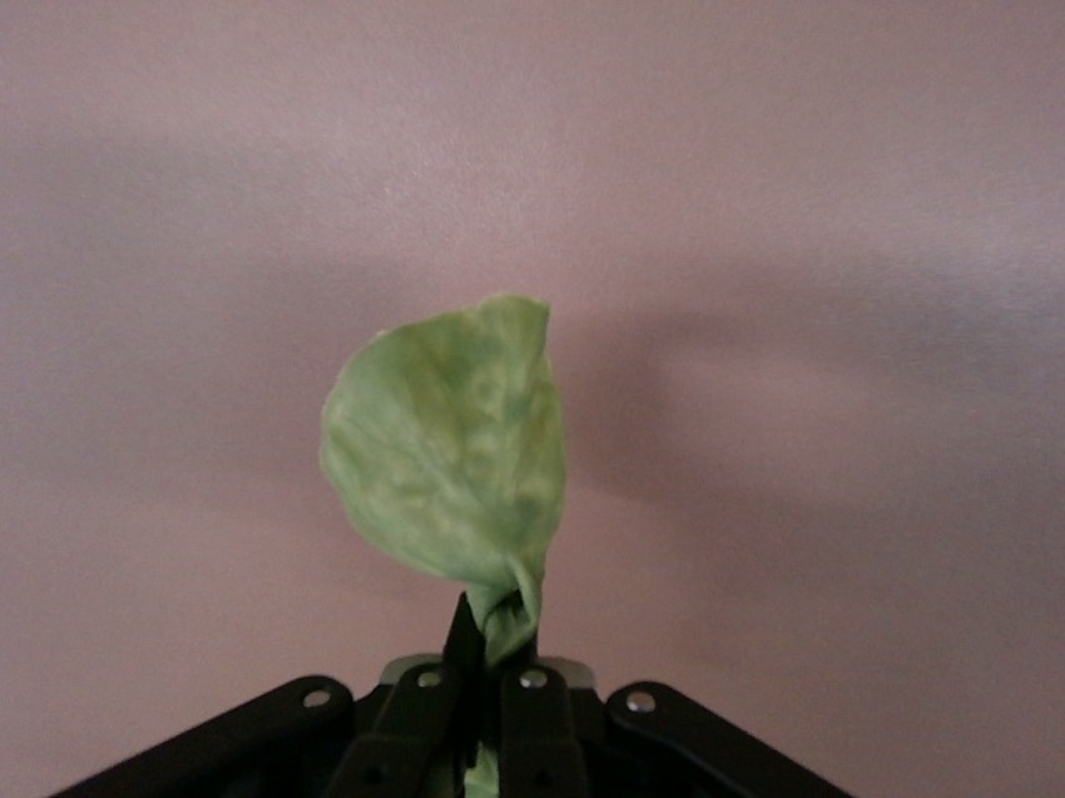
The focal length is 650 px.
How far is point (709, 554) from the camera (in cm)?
25.5
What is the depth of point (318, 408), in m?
0.261
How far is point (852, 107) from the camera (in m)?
0.210
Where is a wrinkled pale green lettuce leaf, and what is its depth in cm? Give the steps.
Position in the image: (451, 458)
Edges: (342, 502), (565, 470)
Apparent size = sqrt((565 - 342)^2 + (502 - 470)^2) = 225 px
Real size ≈ 4.9 cm
Distance = focal length * real size / apparent size = 650 * 4.9 / 225 = 14.2 cm
